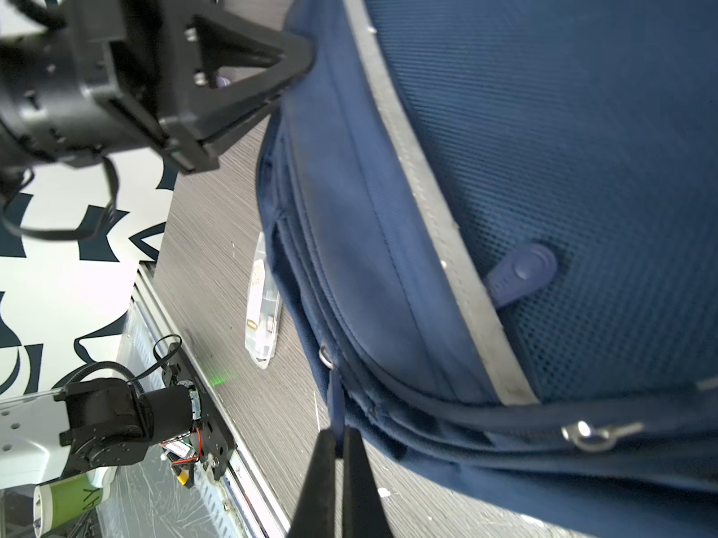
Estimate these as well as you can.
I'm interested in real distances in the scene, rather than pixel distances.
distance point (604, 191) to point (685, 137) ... 1.8 centimeters
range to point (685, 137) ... 7.7 centimeters
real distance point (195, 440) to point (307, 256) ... 38.1 centimeters
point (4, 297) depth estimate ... 45.2 centimeters
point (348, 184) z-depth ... 14.0 centimeters
